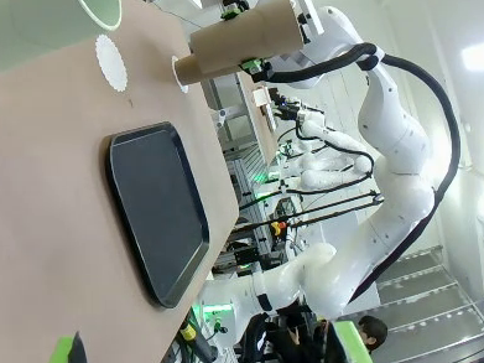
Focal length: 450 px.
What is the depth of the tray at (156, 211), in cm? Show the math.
Physical size ≈ 28.2 cm
Edge pixels: (134, 131), (186, 288)
Apparent size = √((186 - 134)² + (288 - 131)²) = 165 px
Depth = focal length · physical size / apparent size = 450 · 28.2 / 165 = 76.9 cm
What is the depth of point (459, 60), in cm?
338.1
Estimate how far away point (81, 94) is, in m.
0.585
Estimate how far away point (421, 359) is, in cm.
398.2
